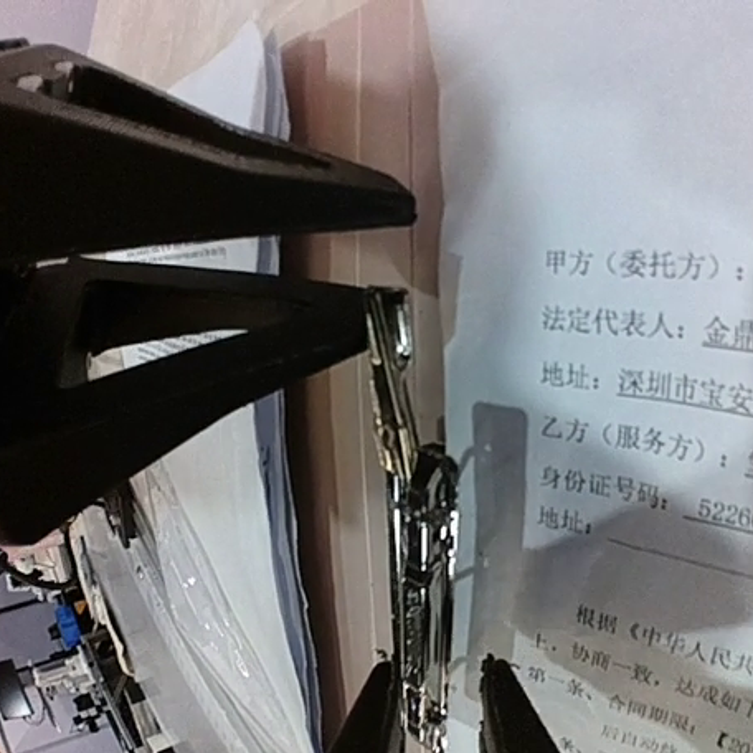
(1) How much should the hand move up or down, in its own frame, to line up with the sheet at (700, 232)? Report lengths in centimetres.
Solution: up by 7.8 centimetres
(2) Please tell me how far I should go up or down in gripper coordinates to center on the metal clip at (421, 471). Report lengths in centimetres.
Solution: up by 3.1 centimetres
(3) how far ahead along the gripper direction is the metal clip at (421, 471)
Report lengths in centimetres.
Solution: 2.4 centimetres
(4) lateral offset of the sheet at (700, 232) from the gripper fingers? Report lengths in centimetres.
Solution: right by 3.6 centimetres
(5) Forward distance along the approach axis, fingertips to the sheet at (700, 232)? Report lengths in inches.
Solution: 0.4 inches
